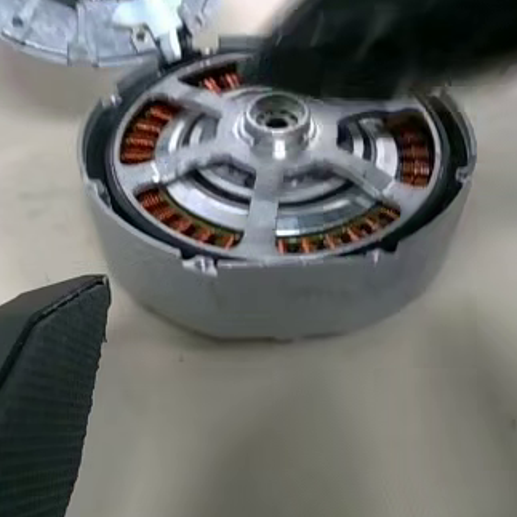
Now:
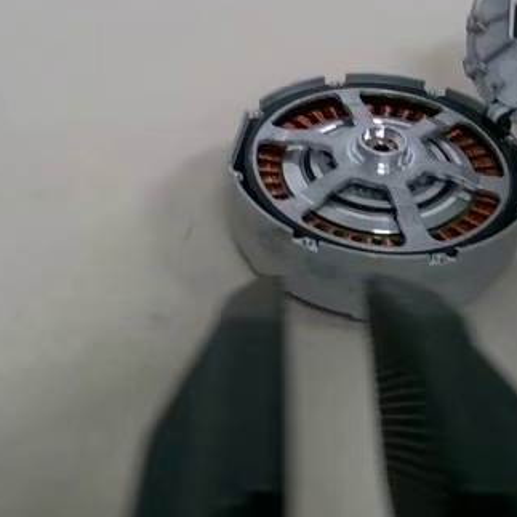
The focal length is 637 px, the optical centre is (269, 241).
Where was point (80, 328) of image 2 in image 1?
hidden
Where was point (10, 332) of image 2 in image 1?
hidden
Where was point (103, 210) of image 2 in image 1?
hidden
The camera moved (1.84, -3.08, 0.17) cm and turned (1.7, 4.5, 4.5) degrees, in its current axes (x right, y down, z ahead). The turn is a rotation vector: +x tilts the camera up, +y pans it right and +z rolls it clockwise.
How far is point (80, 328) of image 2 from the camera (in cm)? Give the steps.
Match in image 1: hidden, so can't triangulate
Estimated depth ≈ 16.2 cm
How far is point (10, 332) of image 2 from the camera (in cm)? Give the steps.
Match in image 1: hidden, so can't triangulate
Estimated depth ≈ 16.0 cm
